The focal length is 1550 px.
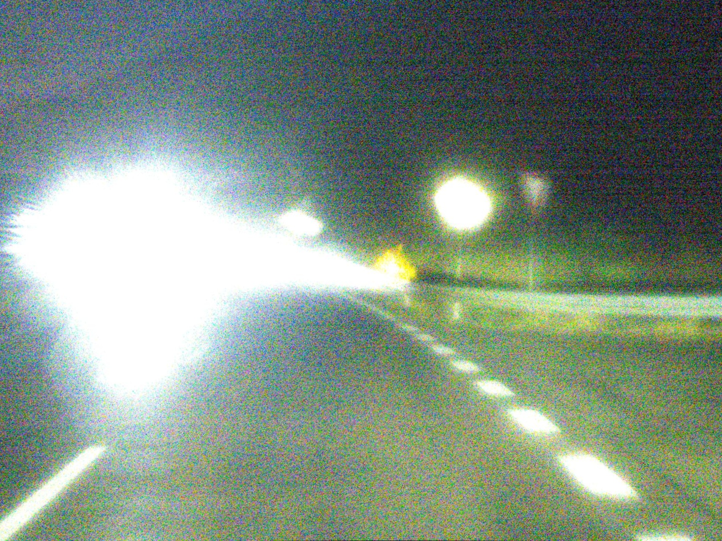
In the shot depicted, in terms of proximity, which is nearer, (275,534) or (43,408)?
(275,534)

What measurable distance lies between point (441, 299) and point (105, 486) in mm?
27264

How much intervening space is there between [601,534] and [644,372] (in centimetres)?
1059

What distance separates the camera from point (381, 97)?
36.7 meters

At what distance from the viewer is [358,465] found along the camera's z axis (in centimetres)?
1066

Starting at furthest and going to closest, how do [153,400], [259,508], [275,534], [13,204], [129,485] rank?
[13,204], [153,400], [129,485], [259,508], [275,534]

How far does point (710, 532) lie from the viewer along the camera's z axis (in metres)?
7.94

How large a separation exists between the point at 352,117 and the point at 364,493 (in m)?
27.7

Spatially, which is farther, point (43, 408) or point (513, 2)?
point (513, 2)

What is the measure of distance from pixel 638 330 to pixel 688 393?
9548 mm

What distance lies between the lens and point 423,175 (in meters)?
36.7

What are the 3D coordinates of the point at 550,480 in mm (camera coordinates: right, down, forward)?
(1236, 1360, 10045)

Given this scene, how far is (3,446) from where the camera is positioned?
11776 millimetres

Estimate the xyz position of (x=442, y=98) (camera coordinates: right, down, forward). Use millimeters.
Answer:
(1924, -4060, 36571)

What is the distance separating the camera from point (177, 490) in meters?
9.67

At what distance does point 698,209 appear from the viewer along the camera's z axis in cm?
3537

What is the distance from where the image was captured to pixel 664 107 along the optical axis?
114 ft

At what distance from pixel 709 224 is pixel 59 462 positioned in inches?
1052

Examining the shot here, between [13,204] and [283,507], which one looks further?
[13,204]

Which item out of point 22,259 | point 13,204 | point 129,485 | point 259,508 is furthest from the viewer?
point 13,204

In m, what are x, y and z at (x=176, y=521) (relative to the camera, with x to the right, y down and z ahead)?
(-1.03, 1.40, 8.68)

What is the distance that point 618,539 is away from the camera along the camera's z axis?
819 centimetres

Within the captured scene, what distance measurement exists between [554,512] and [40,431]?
5.44 metres
